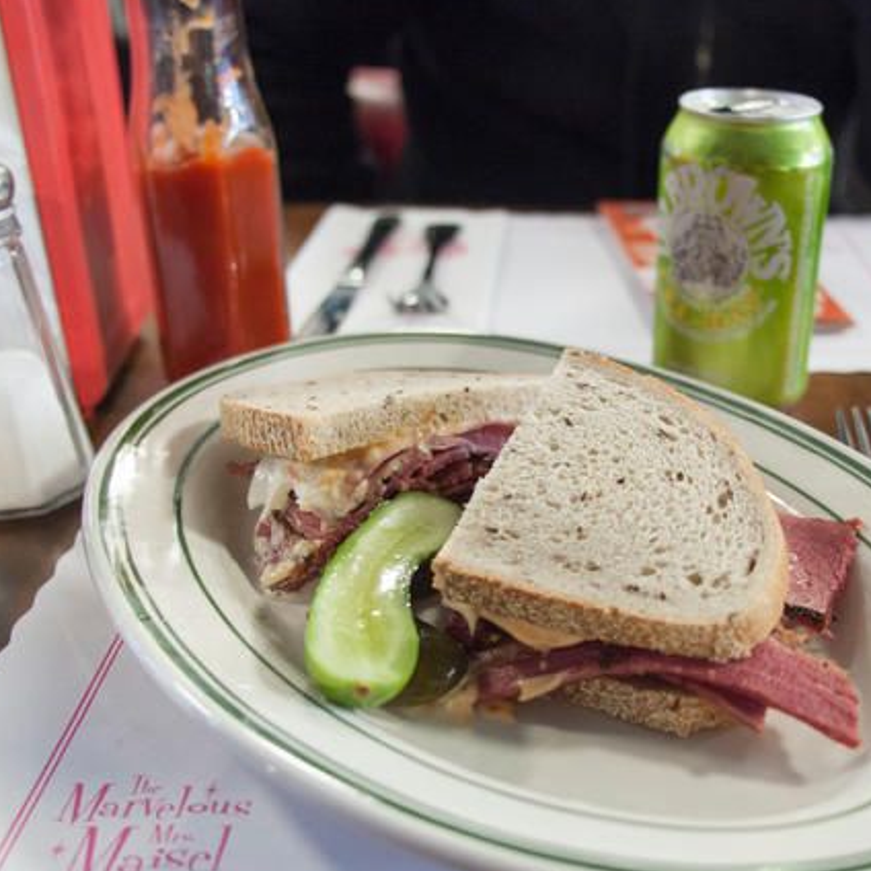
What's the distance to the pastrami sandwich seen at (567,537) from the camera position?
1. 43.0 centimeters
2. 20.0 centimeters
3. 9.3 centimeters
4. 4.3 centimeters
1
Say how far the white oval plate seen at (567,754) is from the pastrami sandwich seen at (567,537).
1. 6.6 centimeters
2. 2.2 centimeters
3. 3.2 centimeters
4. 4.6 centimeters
1
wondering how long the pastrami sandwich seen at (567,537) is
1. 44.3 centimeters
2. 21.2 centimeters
2
